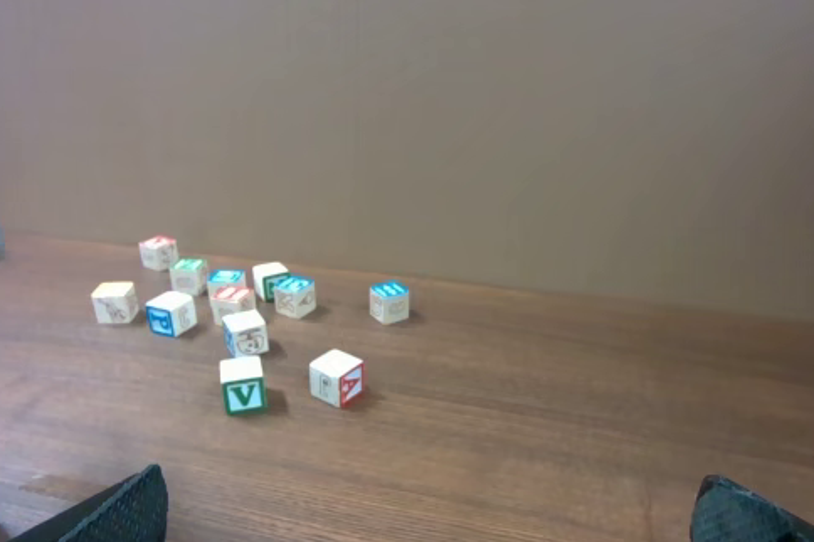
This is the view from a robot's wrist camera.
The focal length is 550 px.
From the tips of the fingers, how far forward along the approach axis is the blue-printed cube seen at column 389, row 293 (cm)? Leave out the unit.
40.8
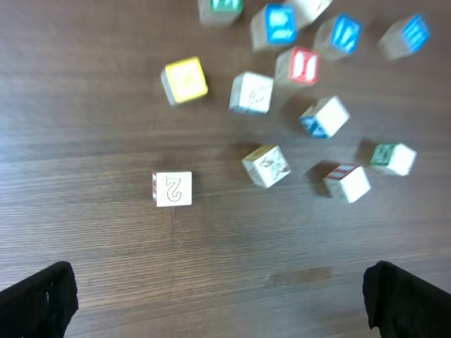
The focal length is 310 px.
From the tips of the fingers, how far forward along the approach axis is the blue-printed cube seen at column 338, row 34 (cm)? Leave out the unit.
25.8
